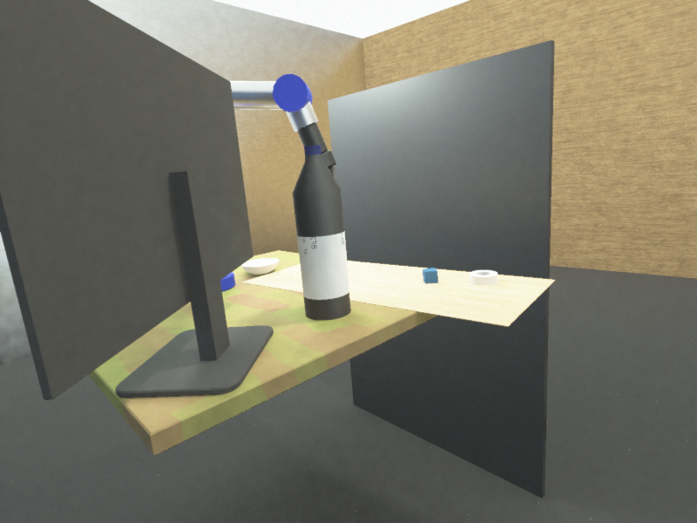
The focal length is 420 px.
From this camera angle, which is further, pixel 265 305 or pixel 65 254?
pixel 265 305

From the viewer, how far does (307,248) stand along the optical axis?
0.749 meters

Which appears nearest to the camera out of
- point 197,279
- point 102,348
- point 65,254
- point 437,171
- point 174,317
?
point 65,254

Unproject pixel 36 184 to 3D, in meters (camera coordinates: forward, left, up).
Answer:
(0.344, 0.255, 0.063)

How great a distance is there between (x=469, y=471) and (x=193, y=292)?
49.24 inches

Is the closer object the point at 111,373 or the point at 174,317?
the point at 111,373

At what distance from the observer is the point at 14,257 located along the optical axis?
0.321 meters

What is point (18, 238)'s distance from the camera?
32.4 centimetres

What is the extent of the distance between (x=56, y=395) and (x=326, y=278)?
0.458 meters

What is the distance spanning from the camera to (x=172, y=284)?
0.553 meters

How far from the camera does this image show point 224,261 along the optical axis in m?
0.735

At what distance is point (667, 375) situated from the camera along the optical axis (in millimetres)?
1932

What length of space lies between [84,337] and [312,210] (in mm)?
416

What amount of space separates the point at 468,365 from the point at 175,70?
1.199 metres

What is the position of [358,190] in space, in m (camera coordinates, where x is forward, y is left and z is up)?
(1.604, -0.038, 0.270)

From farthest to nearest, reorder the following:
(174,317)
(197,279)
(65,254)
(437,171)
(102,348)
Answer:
(437,171)
(174,317)
(197,279)
(102,348)
(65,254)

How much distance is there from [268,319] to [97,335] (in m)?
0.408

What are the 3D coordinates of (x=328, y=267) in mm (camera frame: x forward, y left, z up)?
(750, 36, -10)

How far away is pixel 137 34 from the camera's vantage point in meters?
0.506

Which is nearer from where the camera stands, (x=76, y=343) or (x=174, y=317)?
(x=76, y=343)

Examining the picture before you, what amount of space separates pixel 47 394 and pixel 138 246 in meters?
0.186

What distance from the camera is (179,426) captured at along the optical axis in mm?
485

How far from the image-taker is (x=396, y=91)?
1.383m
